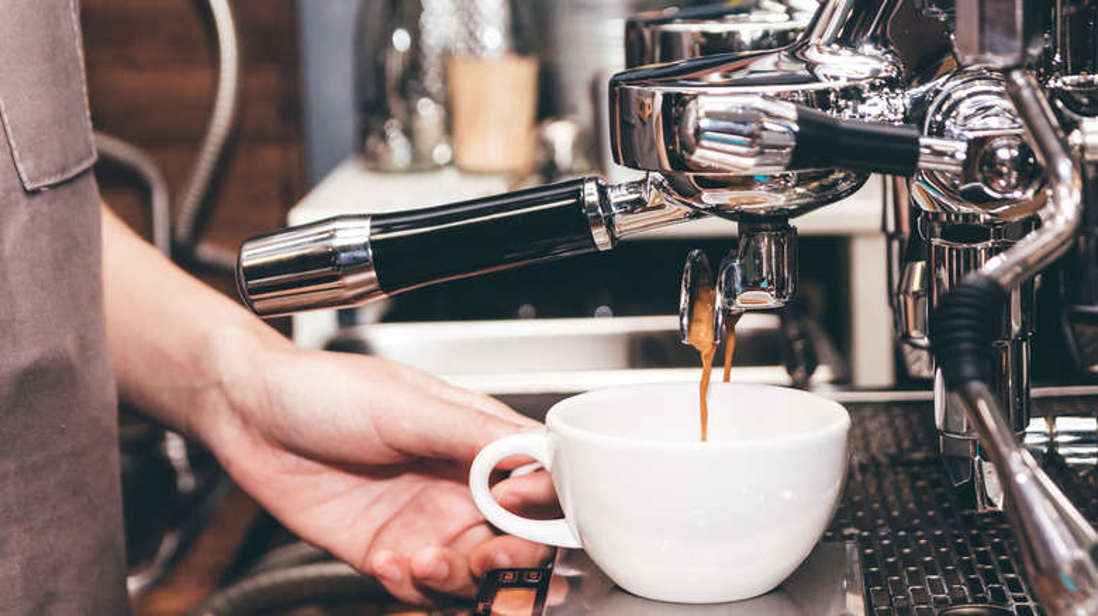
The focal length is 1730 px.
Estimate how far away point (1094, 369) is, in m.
0.67
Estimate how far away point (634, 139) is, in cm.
51.5
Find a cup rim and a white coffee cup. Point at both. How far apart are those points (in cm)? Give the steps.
Cup rim: pixel (773, 440), depth ≈ 52.7 cm
White coffee cup: pixel (683, 484), depth ≈ 52.8 cm
Difference in the image plane ≈ 3.0 cm
Depth difference = 52.8 - 52.7 = 0.1 cm
Straight-line distance = √(difference in the image plane² + depth difference²) = √(3.0² + 0.1²) = 3.0 cm
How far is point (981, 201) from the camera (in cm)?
51.8
